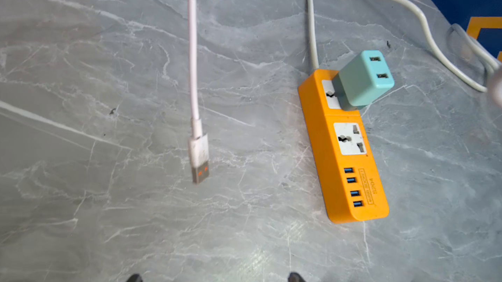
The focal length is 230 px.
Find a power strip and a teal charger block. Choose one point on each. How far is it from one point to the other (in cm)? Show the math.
Power strip: pixel (355, 198), depth ≈ 22.7 cm
Teal charger block: pixel (367, 79), depth ≈ 22.3 cm
Offset in the image plane ≈ 10.7 cm
Depth offset = 22.7 − 22.3 = 0.4 cm
Total distance = √(offset in the image plane² + depth offset²) = √(10.7² + 0.4²) = 10.7 cm
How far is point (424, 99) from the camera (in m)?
0.349
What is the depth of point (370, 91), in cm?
22.5
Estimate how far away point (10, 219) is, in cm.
17.7
